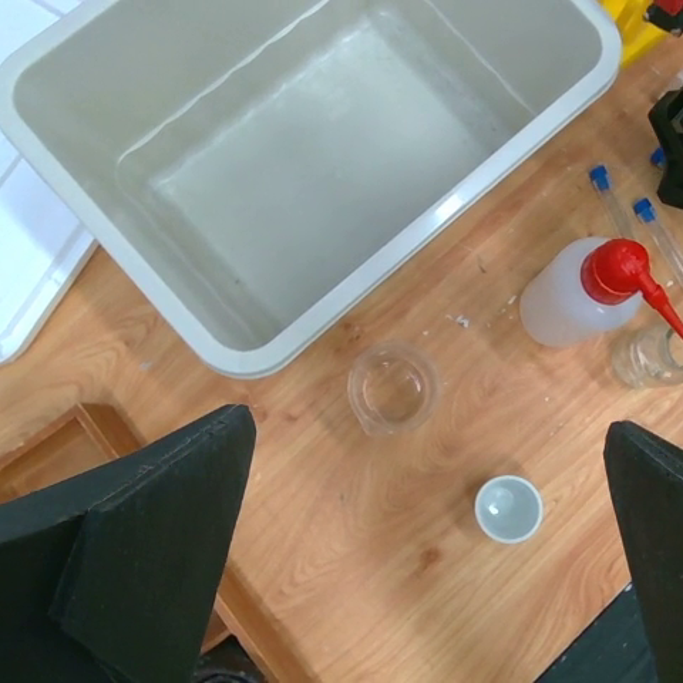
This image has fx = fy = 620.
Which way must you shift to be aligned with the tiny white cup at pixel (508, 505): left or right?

right

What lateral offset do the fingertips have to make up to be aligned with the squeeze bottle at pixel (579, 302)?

0.086 m right

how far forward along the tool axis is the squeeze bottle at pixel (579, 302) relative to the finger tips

0.172 m

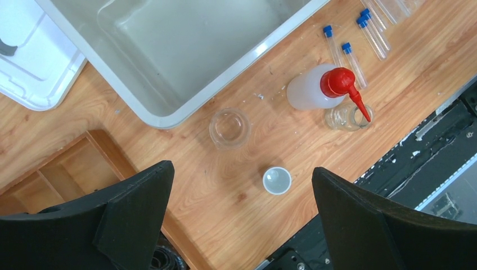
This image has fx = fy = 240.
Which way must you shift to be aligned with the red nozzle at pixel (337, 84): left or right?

right

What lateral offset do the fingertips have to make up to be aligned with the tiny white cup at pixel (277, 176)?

0.055 m right

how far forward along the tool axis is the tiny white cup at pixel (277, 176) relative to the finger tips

0.123 m

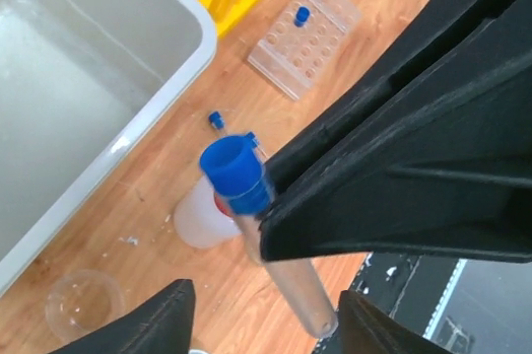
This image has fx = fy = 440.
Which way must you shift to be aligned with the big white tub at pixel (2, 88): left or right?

left

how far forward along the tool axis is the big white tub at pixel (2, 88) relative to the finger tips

0.274 m

